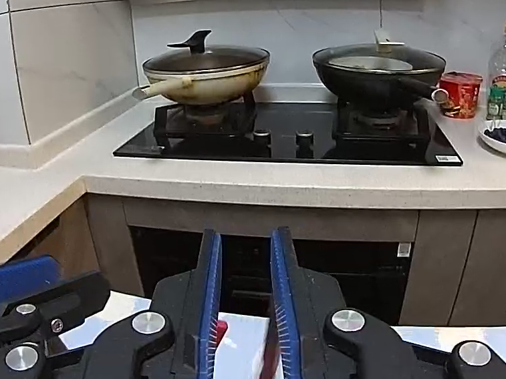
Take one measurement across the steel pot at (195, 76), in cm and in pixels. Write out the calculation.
Actual size ≈ 29.2 cm
Opposite edges: (148, 60), (262, 77)
Size in the image = √((262 - 148)² + (77 - 60)²) = 115 px
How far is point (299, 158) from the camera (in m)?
0.842
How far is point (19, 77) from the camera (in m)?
0.802
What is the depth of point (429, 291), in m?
0.768
